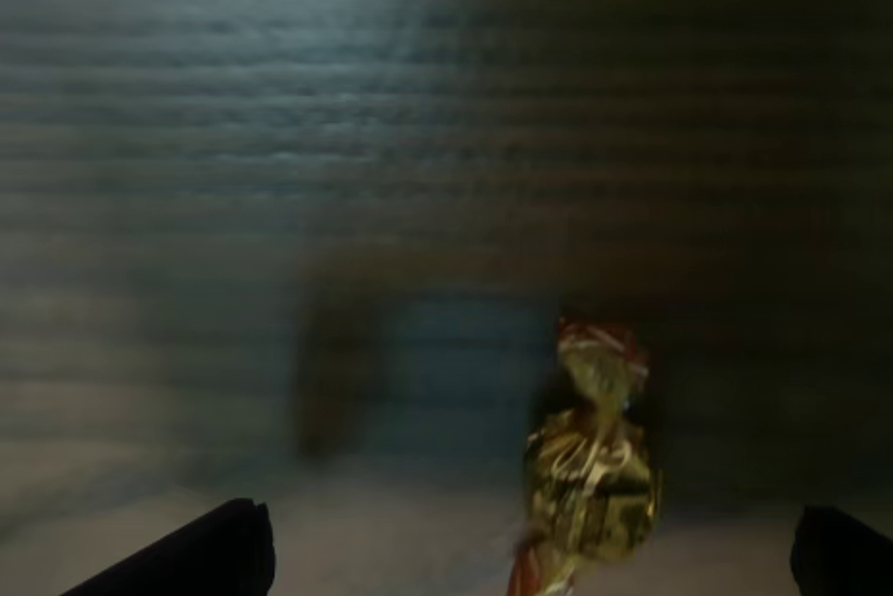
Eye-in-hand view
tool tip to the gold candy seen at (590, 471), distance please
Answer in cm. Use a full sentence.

Measured from the fingertips, the gold candy seen at (590, 471) is 1.3 cm away.

